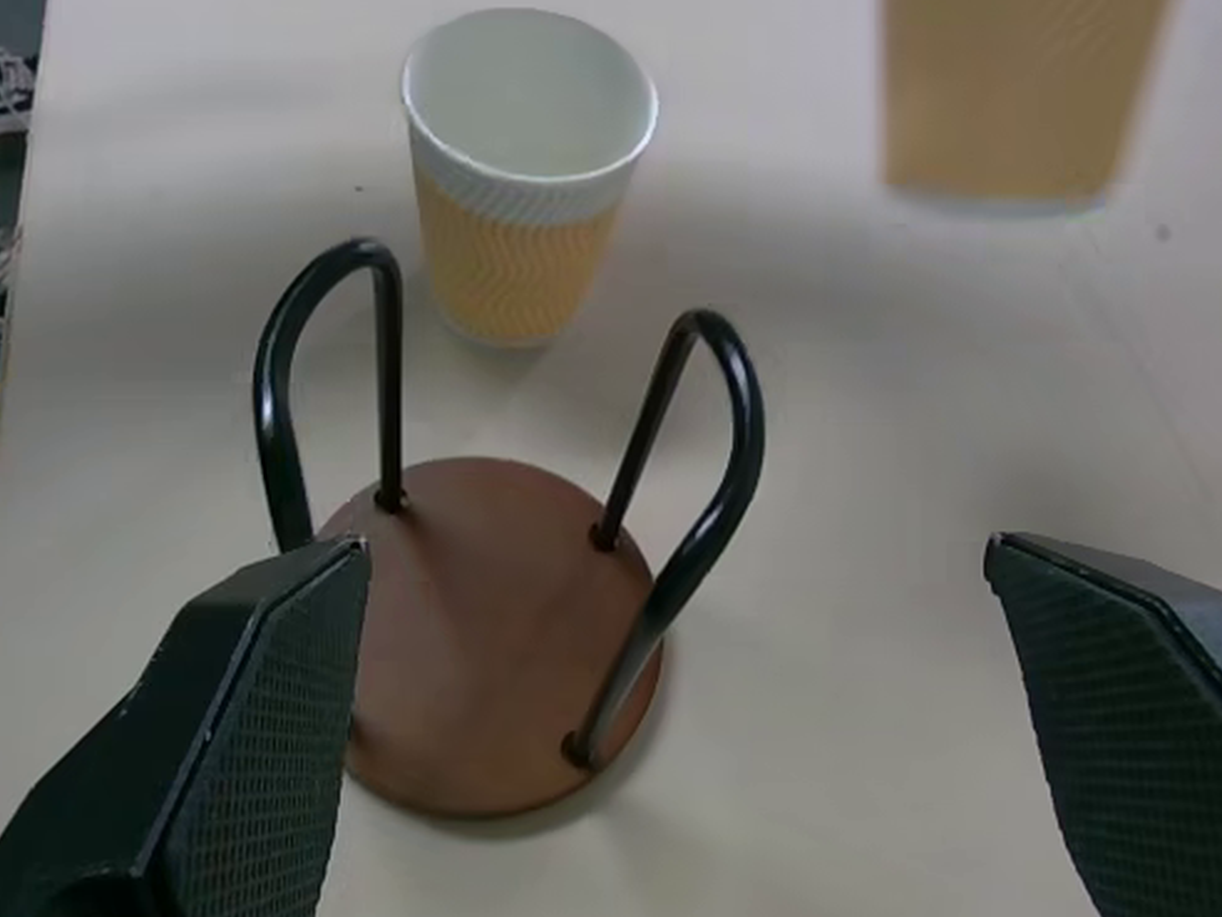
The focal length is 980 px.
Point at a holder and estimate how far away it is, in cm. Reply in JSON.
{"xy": [493, 709], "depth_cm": 26.6}
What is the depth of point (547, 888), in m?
0.253
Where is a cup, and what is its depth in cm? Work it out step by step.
Pixel: (530, 113)
Edge pixels: (530, 11), (530, 344)
Span in pixels = 344 − 11 = 333 px
Actual span ≈ 10.2 cm
Depth = focal length × actual span ÷ span in pixels = 980 × 10.2 ÷ 333 = 30.0 cm
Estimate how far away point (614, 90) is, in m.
0.294
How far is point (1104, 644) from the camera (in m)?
0.082
